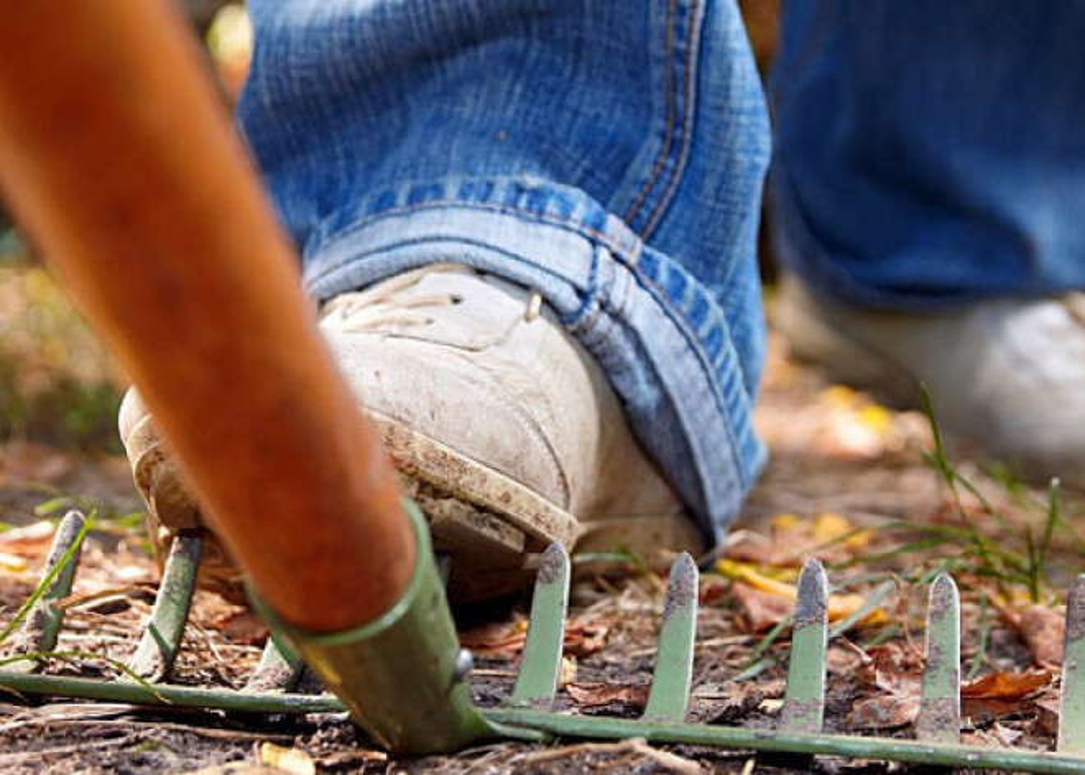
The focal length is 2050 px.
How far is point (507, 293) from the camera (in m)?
0.562
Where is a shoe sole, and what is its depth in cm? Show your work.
Position in the image: (428, 479)
Edge pixels: (135, 479), (576, 529)
Apparent span = sqrt((576 - 135)^2 + (529 - 479)^2) = 444 px
Physical span: about 10.8 cm
Distance = focal length * physical span / apparent span = 2050 * 10.8 / 444 = 49.9 cm
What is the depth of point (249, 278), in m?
0.349
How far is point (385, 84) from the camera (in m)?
0.620
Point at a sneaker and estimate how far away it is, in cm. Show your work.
Position in the image: (470, 433)
Edge pixels: (130, 394), (658, 473)
Apparent span = sqrt((658 - 130)^2 + (473 - 394)^2) = 534 px
Physical span: about 13.7 cm
Distance = focal length * physical span / apparent span = 2050 * 13.7 / 534 = 52.6 cm
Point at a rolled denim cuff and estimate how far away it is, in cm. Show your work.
Position in the image: (594, 308)
Edge pixels: (387, 193), (765, 453)
Apparent span = sqrt((765 - 387)^2 + (453 - 193)^2) = 459 px
Physical span: about 13.0 cm
Distance = focal length * physical span / apparent span = 2050 * 13.0 / 459 = 58.1 cm
